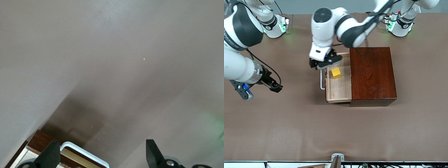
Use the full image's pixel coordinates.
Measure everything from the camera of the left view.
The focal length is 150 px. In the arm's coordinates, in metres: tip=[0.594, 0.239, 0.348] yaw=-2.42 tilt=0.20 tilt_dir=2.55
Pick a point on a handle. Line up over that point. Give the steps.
Handle: pixel (86, 154)
Spot straight below the gripper: (103, 75)
Gap right in the image ≈ -0.057 m
Gap up in the image ≈ -0.202 m
Image right, in the arm's axes = (cos(yaw), sin(yaw)) = (cos(-2.42), sin(-2.42)) = (-0.751, -0.661)
Image up, in the arm's axes = (-sin(yaw), cos(yaw)) = (0.661, -0.751)
Move = gap right × image right + gap up × image up = -0.057 × (-0.751, -0.661) + (-0.202) × (0.661, -0.751) = (-0.091, 0.189) m
Goal = tip + move = (0.594, 0.239) + (-0.091, 0.189) = (0.503, 0.428) m
Distance to move = √((-0.091)² + 0.189²) = 0.210 m
Lined up to begin with (within 0.02 m)? 0.210 ≥ 0.02, so no
